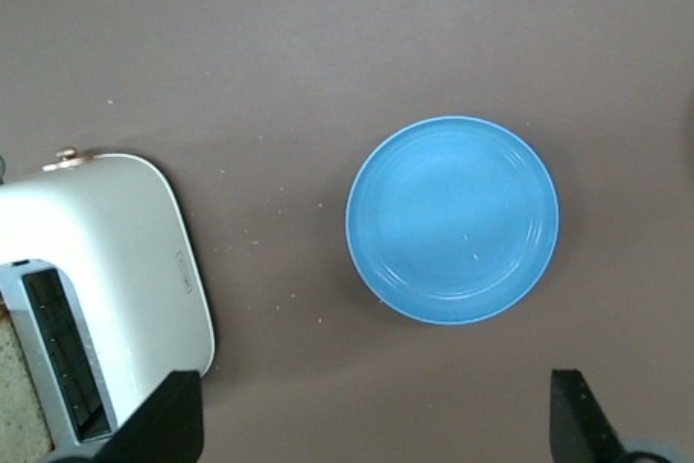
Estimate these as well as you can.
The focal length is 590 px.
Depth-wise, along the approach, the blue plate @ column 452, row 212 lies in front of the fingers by 398 mm.
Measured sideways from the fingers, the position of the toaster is 219 mm to the left.
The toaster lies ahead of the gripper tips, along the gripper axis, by 235 mm.
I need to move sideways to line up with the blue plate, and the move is 45 mm to the right.
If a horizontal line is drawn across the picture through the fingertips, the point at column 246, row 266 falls above it.
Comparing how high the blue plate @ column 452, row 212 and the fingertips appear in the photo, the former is higher.
